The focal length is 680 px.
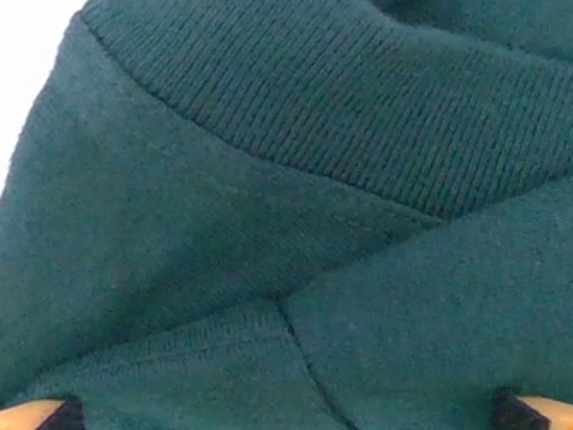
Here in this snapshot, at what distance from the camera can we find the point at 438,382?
0.089 m

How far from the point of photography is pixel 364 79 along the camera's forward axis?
0.253ft

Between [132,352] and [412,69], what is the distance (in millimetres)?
53

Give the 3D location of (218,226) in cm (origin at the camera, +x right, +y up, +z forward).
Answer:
(-0.9, -0.1, 8.6)

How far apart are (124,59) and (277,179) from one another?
23mm

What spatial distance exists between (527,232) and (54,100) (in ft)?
0.200

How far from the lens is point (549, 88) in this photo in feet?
0.264

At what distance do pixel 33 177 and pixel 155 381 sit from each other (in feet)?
0.106

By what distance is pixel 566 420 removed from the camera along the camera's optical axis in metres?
0.082

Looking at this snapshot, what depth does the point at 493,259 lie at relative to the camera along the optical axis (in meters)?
0.085

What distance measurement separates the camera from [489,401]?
92 millimetres

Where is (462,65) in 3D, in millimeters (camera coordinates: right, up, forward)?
(21, 17, 78)

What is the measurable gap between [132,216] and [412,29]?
0.041m

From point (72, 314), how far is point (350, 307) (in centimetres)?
3.6

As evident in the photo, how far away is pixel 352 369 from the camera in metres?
0.089

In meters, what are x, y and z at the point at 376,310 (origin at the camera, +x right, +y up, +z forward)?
(0.011, -0.012, 0.087)

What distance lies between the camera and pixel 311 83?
7.8 centimetres

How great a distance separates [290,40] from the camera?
7.6 cm
